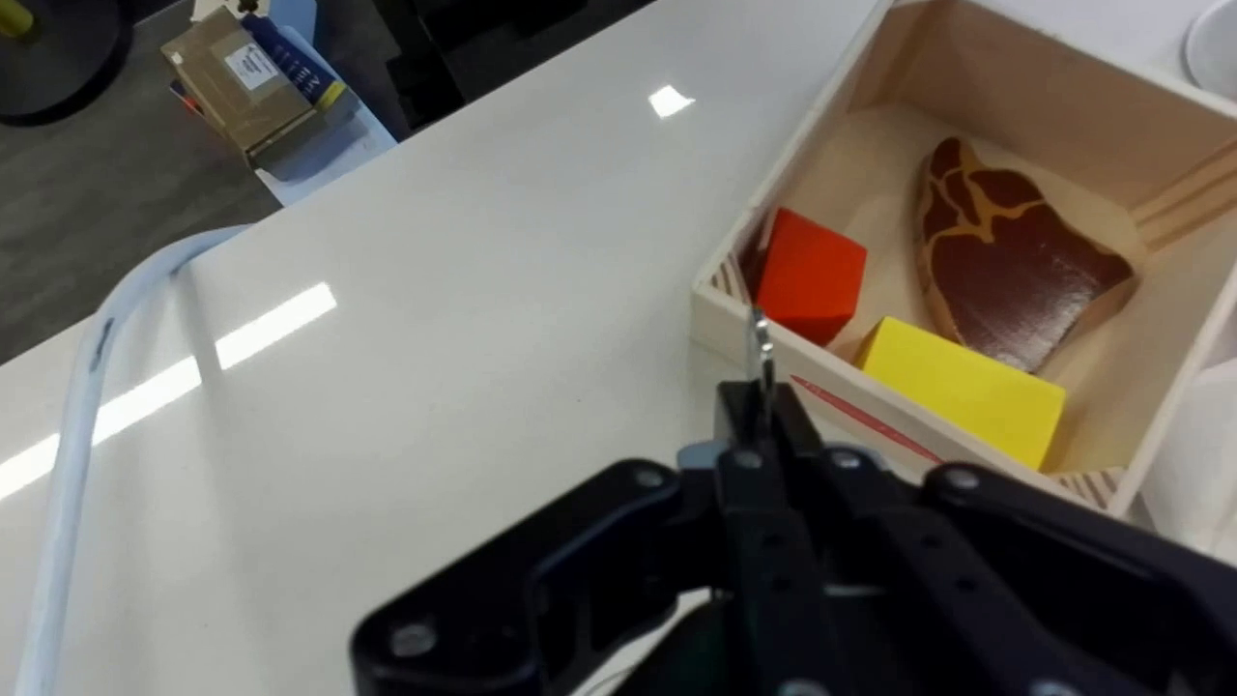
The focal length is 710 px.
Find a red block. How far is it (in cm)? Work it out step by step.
Position in the image: (814, 262)
Edge pixels: (766, 259), (856, 303)
Size in pixels = √((856 - 766)² + (303 - 259)²) = 100 px
Actual size ≈ 3.2 cm
Distance = focal length × actual size / size in pixels = 710 × 3.2 / 100 = 22.7 cm
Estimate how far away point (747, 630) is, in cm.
7.8
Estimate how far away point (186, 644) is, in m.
0.265
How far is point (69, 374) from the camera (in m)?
0.294
